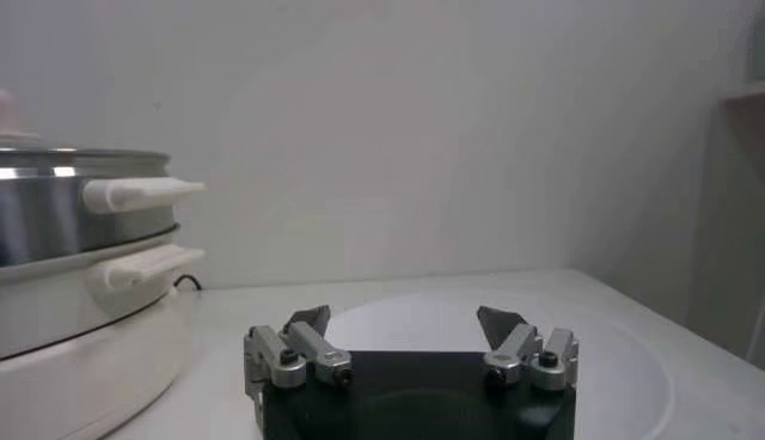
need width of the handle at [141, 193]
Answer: 2.3 cm
